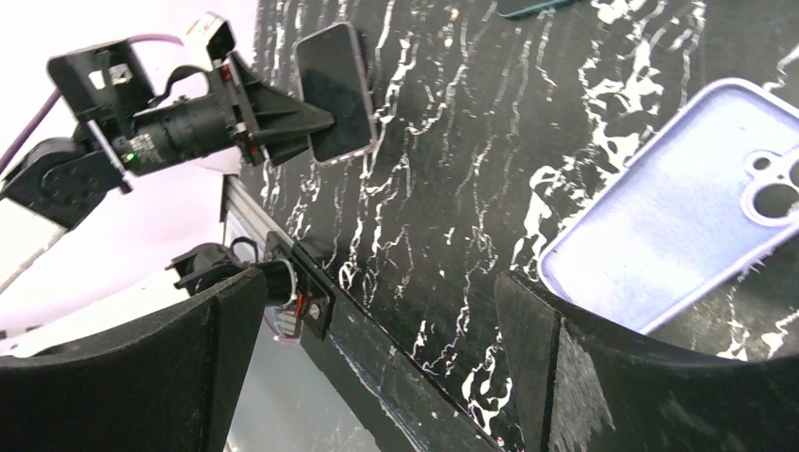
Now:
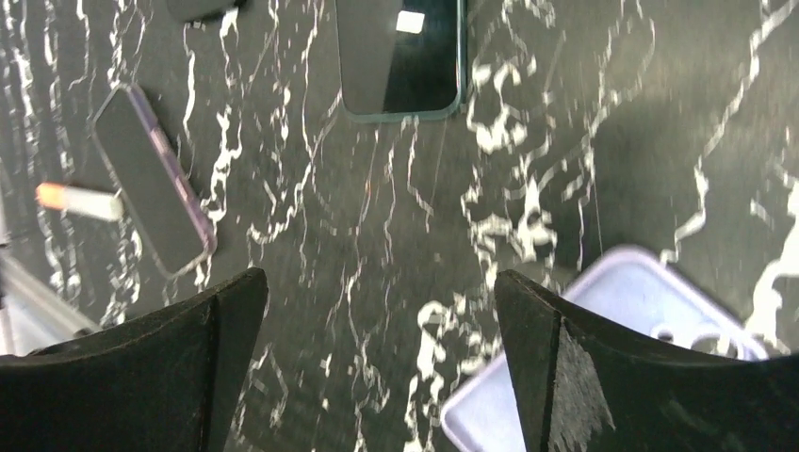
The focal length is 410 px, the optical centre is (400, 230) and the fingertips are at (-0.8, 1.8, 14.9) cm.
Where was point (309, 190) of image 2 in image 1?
[460, 85]
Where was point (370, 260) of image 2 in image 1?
[499, 135]
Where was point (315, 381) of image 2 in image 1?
[436, 253]
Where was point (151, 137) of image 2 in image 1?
[355, 63]
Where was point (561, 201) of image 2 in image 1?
[667, 54]
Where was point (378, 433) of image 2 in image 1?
[481, 296]
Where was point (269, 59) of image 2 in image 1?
out of view
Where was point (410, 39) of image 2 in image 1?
out of view
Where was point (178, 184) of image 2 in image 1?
[364, 95]
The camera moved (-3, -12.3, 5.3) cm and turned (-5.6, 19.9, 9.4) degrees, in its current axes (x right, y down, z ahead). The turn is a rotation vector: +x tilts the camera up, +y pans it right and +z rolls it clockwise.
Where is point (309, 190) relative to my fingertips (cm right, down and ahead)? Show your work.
In image 1: (460, 85)
Lens distortion: small
With the camera's turn undone = (460, 85) rotated by (5.6, -19.9, -9.4) degrees = (286, 38)
Shift in y = 38 - 190 = -152 px
Pixels from centre = 38 - 230 = -192 px
Depth = (focal length * move down - pixels from centre * move ahead) / shift = (410 * (-12.3) - (-192) * 5.3) / (-152) = (-5043 - (-1017.6)) / (-152) = -4025.4 / (-152) = 26.5 cm
Right of the camera = (x - centre x) * depth / focal length = (309 - 400) * 26.5 / 410 = -5.9 cm
Down from the camera = (y - centre y) * depth / focal length = (190 - 230) * 26.5 / 410 = -2.6 cm
Offset = (right, down, depth) - fingertips = (-5.9, -2.6, 26.5) - (-0.8, 1.8, 14.9) = (-5.1, -4.4, 11.6) cm
If I closed now, would that point be between the fingertips? no
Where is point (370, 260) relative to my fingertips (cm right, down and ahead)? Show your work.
In image 1: (499, 135)
Lens distortion: small
With the camera's turn undone = (499, 135) rotated by (5.6, -19.9, -9.4) degrees = (335, 90)
Shift in y = 90 - 260 = -170 px
Pixels from centre = 90 - 230 = -140 px
Depth = (focal length * move down - pixels from centre * move ahead) / shift = (410 * (-12.3) - (-140) * 5.3) / (-170) = (-5043 - (-742)) / (-170) = -4301 / (-170) = 25.3 cm
Right of the camera = (x - centre x) * depth / focal length = (370 - 400) * 25.3 / 410 = -1.9 cm
Down from the camera = (y - centre y) * depth / focal length = (260 - 230) * 25.3 / 410 = 1.9 cm
Offset = (right, down, depth) - fingertips = (-1.9, 1.9, 25.3) - (-0.8, 1.8, 14.9) = (-1.1, 0.1, 10.4) cm
If I closed now, would that point be between the fingertips? no
